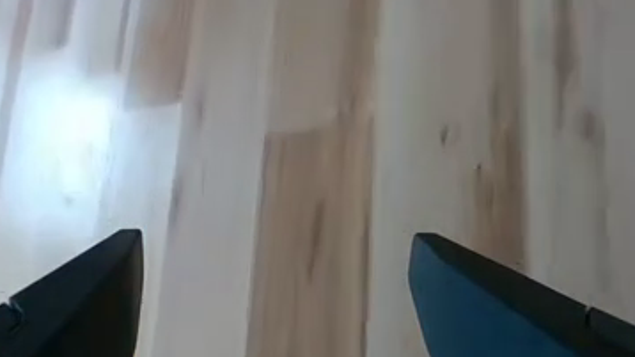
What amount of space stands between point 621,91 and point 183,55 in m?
0.17

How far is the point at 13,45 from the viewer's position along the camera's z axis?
0.33 metres

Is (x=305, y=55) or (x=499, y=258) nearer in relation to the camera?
(x=499, y=258)

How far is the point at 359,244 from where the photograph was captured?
190mm

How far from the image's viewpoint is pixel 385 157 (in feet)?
0.63

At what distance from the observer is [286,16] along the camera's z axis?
227 millimetres

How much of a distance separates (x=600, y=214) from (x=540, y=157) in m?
0.02

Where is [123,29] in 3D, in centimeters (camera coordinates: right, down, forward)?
(-9.8, -7.6, 27.9)

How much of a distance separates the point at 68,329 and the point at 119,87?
224 mm

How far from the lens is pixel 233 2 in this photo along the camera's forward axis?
0.797 ft

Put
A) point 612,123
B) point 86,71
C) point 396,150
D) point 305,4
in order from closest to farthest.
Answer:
point 612,123
point 396,150
point 305,4
point 86,71

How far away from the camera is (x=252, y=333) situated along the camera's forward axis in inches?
7.99

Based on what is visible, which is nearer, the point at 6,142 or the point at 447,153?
the point at 447,153

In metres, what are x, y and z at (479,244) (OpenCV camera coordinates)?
(0.045, 0.019, 0.172)

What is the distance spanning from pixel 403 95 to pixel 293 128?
4.2 centimetres

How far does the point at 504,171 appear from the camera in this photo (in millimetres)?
173

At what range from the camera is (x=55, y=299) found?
0.233ft

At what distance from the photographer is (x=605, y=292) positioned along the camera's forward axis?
15.5 cm

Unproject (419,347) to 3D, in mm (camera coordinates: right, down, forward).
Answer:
(29, 49, 174)

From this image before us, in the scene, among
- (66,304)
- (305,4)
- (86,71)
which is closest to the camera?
(66,304)

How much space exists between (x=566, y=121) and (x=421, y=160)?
42mm

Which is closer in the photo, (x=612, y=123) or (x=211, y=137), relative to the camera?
(x=612, y=123)
